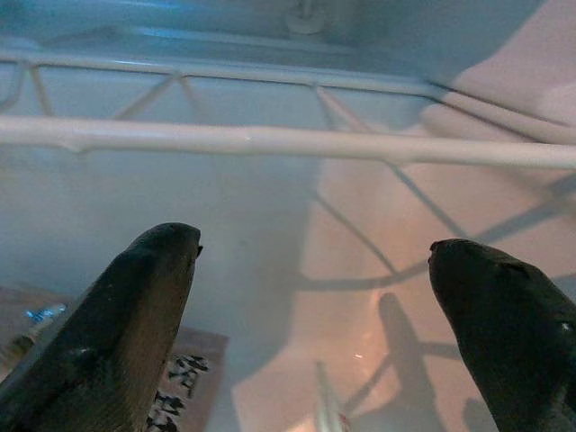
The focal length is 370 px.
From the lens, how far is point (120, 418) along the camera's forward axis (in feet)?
0.202

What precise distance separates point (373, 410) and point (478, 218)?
0.133m

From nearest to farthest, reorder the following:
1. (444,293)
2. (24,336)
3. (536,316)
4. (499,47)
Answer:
(536,316) → (444,293) → (499,47) → (24,336)

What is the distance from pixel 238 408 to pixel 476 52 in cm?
21.1

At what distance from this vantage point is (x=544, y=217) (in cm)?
10.8

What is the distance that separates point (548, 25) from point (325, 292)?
0.164 m

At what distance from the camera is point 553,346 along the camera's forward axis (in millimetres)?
61

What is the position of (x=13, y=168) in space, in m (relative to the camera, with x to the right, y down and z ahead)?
(-0.130, -0.021, 0.171)

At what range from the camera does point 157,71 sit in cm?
16.2

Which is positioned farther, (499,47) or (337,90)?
(337,90)

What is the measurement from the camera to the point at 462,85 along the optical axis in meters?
0.140

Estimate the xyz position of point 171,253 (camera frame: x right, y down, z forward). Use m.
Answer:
(-0.026, 0.009, 0.083)

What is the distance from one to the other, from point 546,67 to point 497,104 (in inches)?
0.74

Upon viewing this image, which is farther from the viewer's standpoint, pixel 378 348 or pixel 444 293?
pixel 378 348

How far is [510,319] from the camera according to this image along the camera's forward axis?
2.75 inches

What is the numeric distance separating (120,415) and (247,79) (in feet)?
0.489

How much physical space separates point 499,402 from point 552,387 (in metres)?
0.015

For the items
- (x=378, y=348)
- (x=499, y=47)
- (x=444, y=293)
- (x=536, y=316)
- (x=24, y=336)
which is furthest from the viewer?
(x=378, y=348)

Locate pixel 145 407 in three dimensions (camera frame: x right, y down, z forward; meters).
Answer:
(-0.027, 0.037, 0.069)

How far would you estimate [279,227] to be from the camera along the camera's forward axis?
0.655ft

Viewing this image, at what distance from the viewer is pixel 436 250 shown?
102 mm

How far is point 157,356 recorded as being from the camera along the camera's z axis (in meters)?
0.073

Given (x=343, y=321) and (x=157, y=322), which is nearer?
(x=157, y=322)
